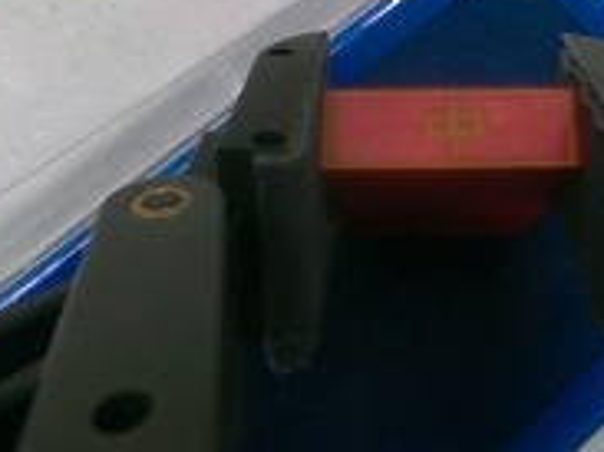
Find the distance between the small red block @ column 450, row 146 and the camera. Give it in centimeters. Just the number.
10

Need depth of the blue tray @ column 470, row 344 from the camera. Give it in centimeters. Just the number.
12

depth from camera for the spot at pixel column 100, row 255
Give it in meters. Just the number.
0.07

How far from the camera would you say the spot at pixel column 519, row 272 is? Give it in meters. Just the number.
0.12

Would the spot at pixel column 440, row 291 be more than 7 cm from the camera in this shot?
Yes

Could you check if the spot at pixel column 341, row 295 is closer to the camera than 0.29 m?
Yes

